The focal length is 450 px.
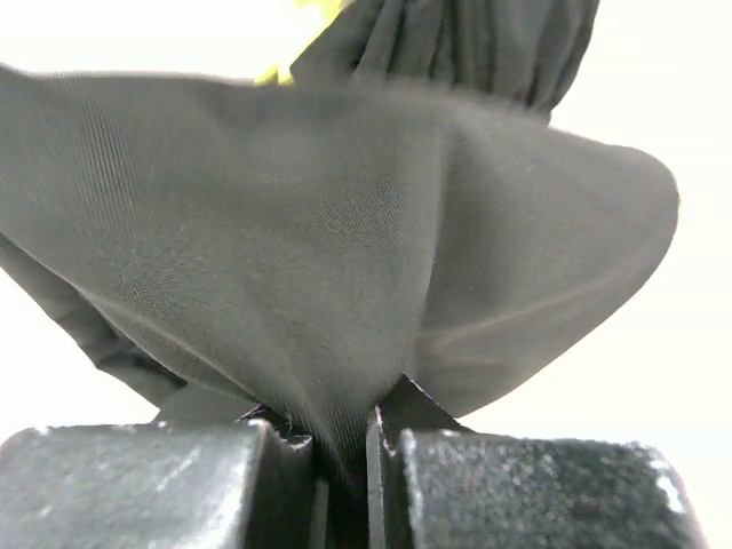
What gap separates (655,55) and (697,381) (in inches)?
14.08

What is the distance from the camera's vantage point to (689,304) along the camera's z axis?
49.0 cm

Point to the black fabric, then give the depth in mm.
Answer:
(344, 253), 102 mm

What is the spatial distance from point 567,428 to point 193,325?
0.572 m

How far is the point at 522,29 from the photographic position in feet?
1.074

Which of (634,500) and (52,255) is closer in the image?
(634,500)

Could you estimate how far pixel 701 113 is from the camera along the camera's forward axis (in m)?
0.448

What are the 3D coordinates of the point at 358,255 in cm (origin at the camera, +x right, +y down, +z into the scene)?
(-0.2, -0.5, 10.3)

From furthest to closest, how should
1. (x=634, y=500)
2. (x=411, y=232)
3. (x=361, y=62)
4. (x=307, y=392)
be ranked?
(x=361, y=62), (x=411, y=232), (x=307, y=392), (x=634, y=500)

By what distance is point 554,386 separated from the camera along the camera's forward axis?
1.909ft

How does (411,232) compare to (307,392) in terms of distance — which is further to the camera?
(411,232)

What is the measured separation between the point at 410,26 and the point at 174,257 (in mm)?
275

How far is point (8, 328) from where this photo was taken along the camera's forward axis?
0.399m

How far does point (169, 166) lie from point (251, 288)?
0.033m

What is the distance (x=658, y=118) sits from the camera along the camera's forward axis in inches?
18.68

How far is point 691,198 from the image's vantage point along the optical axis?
18.46 inches

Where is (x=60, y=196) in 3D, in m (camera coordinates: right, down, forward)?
(-0.065, -0.017, 0.094)

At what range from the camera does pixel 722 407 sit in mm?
486
